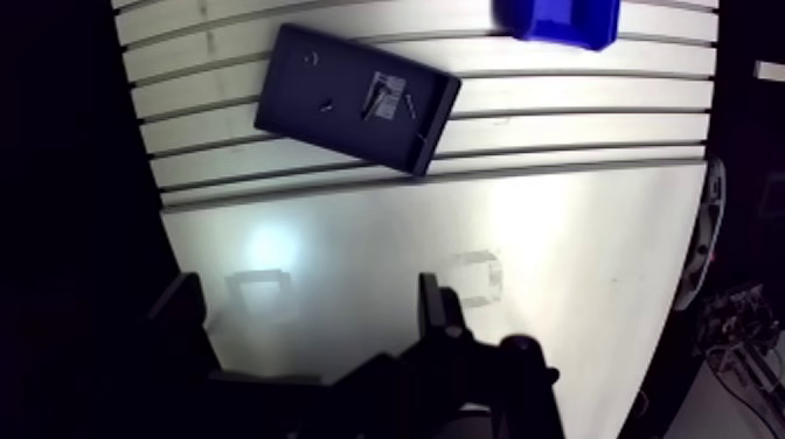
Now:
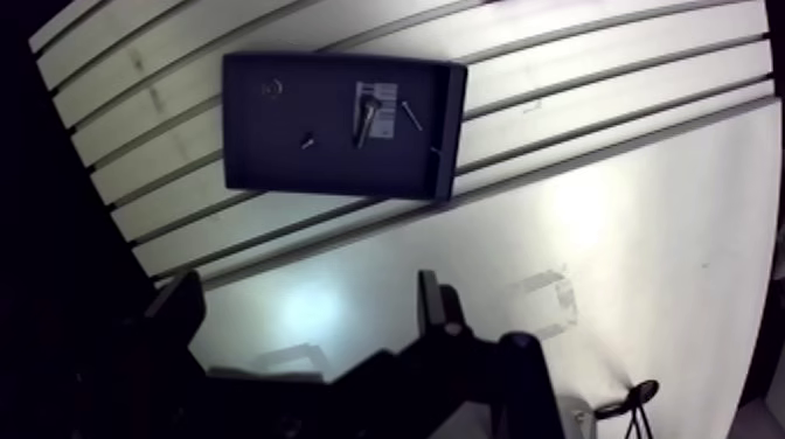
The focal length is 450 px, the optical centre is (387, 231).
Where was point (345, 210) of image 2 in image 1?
[339, 166]
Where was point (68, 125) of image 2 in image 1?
[122, 43]
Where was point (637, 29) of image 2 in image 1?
[599, 82]
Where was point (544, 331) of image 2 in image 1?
[471, 300]
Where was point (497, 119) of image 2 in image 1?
[473, 124]
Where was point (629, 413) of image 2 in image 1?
hidden
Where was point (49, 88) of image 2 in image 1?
[114, 7]
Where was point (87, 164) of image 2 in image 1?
[130, 79]
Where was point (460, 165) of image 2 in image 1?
[437, 152]
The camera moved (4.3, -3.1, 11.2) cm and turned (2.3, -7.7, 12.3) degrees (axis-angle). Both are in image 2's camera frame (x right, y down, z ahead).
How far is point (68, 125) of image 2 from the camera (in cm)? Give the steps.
Match in image 1: (122, 43)
Lens distortion: too large to triangulate
Depth ≈ 38.9 cm
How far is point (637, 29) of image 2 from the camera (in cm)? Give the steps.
Match in image 1: (599, 82)
Lens distortion: too large to triangulate
Depth ≈ 35.7 cm
